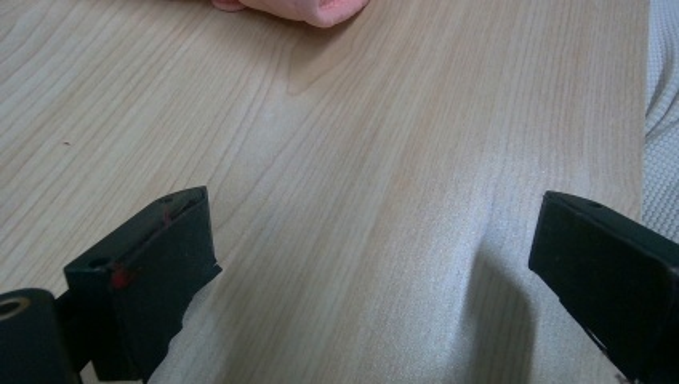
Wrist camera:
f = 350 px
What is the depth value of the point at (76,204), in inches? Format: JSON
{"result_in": 4.5}
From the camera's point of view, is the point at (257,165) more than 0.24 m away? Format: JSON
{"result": false}
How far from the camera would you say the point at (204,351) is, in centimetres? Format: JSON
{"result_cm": 9.3}
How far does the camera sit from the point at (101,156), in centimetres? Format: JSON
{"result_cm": 12.2}
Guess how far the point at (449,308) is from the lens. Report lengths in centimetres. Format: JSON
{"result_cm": 9.9}
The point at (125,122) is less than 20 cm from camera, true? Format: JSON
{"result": true}
